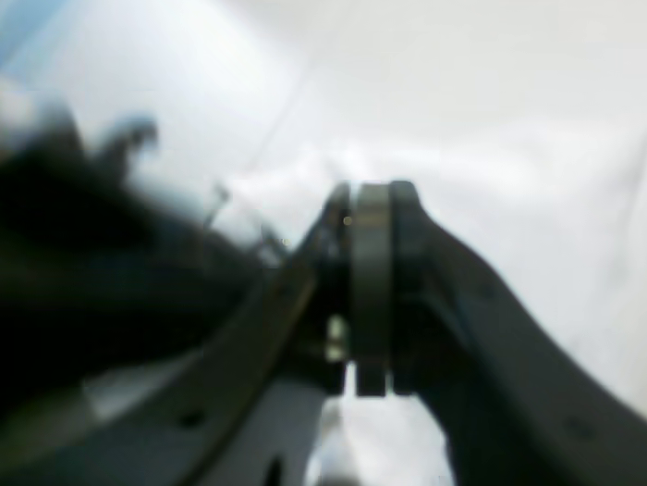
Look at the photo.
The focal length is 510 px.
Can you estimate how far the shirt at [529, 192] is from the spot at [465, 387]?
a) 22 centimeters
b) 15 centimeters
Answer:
a
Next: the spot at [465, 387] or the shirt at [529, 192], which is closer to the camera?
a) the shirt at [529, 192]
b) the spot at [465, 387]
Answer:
b
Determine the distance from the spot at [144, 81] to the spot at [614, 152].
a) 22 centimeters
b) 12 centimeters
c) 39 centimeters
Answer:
c
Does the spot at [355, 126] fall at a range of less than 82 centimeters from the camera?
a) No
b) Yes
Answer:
b
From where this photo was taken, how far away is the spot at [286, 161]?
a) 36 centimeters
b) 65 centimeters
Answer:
a
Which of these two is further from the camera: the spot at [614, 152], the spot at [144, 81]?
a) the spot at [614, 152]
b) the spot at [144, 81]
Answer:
b
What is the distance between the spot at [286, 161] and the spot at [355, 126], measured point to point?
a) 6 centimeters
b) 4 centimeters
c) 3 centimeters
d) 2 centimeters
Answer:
a
